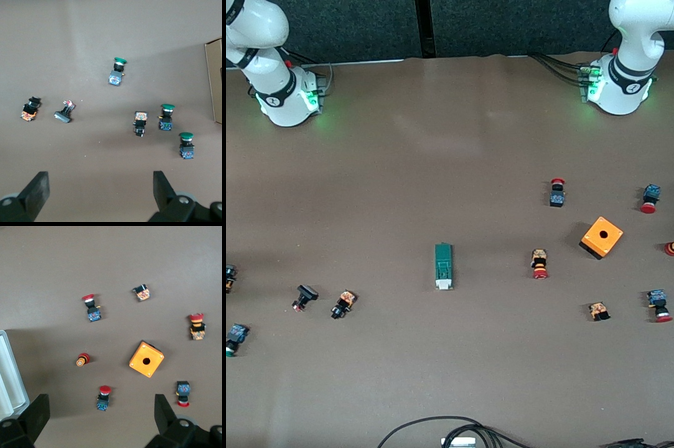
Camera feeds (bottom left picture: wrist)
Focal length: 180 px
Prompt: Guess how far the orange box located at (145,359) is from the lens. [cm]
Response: Approximately 52.0 centimetres.

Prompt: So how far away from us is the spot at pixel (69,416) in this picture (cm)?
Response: Around 65.2 centimetres.

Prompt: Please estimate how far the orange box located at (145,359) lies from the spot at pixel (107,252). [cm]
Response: 33.0 centimetres

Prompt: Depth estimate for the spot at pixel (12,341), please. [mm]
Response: Maybe 619 millimetres.

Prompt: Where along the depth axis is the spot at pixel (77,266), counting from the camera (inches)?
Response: It's about 21.3 inches away.

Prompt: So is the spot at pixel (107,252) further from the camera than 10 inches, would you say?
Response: Yes.

